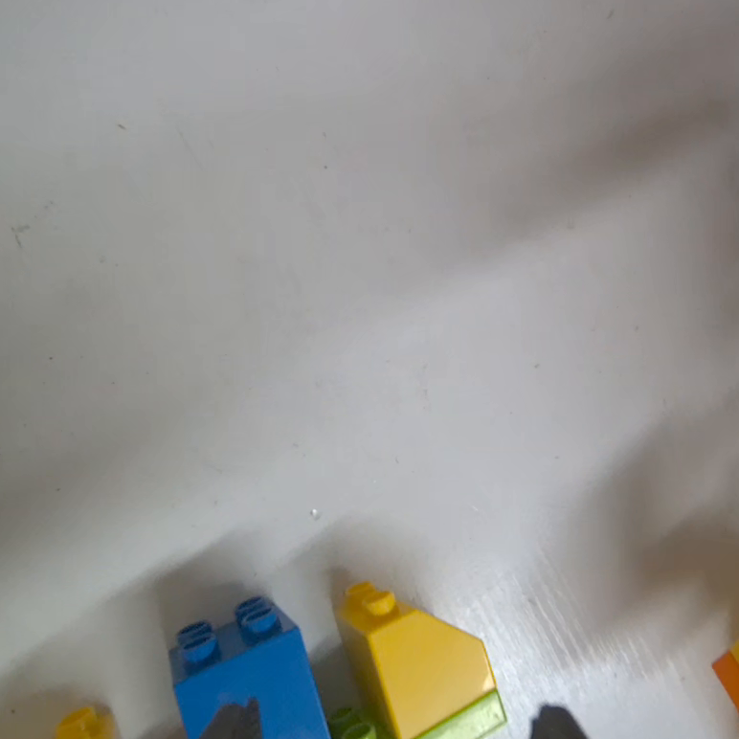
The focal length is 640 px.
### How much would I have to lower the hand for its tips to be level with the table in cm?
I'd estimate 10.2cm.

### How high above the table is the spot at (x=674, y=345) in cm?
Its height is 0.0cm.

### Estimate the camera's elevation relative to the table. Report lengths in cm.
The camera is at 19.6cm.

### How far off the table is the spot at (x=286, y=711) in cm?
It's 3.3cm up.

